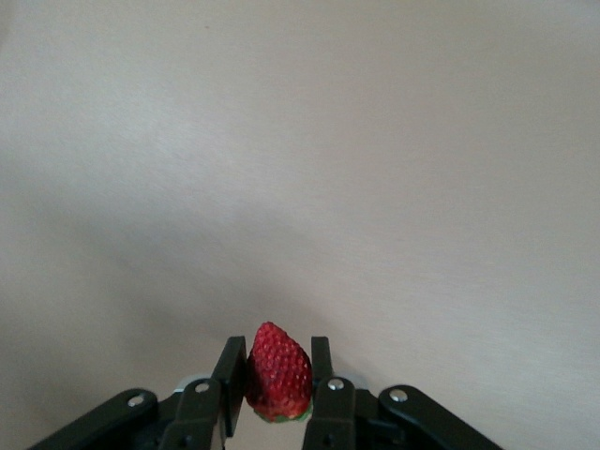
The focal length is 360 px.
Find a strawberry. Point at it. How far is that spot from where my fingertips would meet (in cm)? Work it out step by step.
Where the fingertips would meet: at (278, 358), depth ~ 16.4 cm
Strawberry: at (279, 370), depth ~ 14.1 cm
Ahead = object depth - fingertip depth = 14.1 - 16.4 = -2.3 cm
Right of the fingertips ~ 0.2 cm
Down from the fingertips ~ -0.3 cm
Distance = sqrt(ahead**2 + right**2 + down**2) = sqrt((-2.3)**2 + 0.2**2 + (-0.3)**2) = 2.3 cm
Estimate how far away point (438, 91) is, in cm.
23.0
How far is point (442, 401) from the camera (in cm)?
20.3
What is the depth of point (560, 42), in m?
0.23
